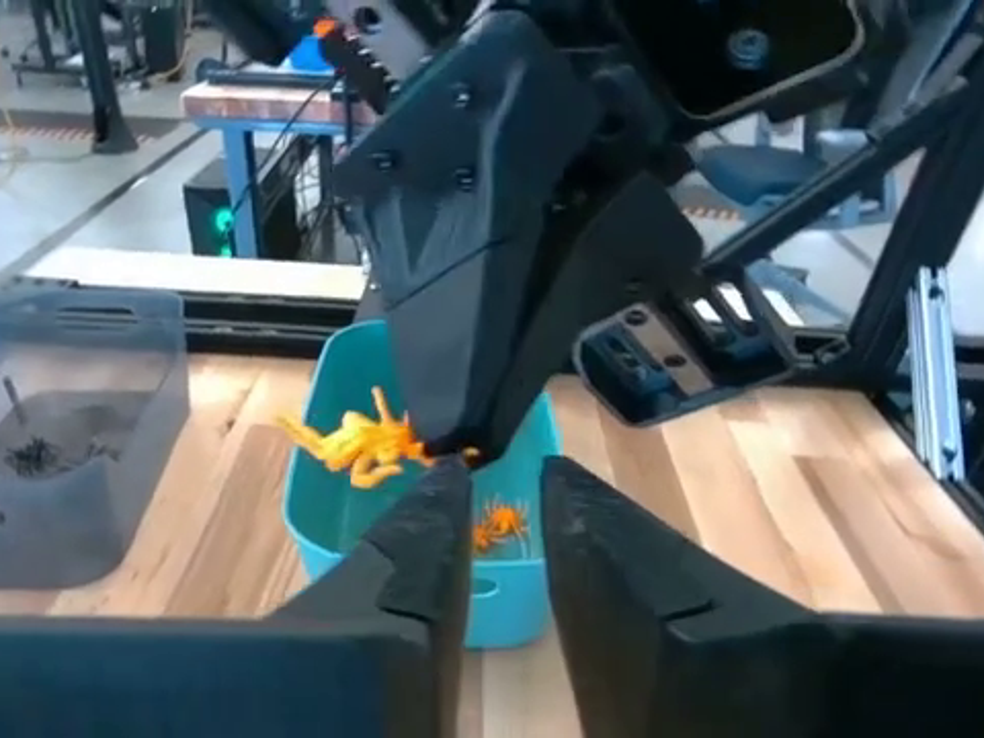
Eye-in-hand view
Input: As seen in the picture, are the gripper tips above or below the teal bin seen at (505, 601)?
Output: above
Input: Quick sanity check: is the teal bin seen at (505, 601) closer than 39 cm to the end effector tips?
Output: yes
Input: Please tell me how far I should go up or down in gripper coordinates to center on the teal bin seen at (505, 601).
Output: down: 14.0 cm
